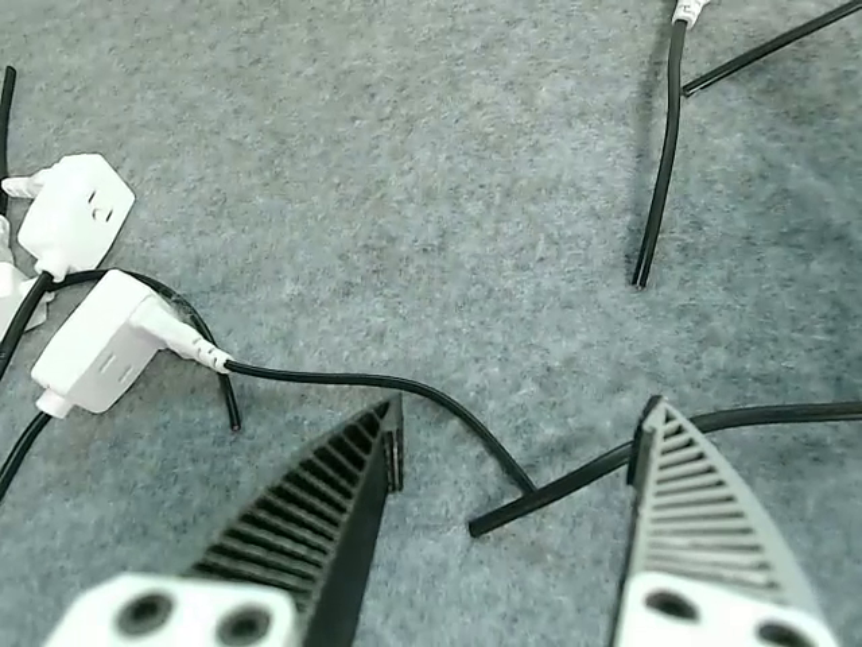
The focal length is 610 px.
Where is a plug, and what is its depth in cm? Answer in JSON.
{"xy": [117, 329], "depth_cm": 21.9}
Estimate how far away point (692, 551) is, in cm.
8.2
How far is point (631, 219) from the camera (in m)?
0.227
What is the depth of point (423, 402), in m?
0.211
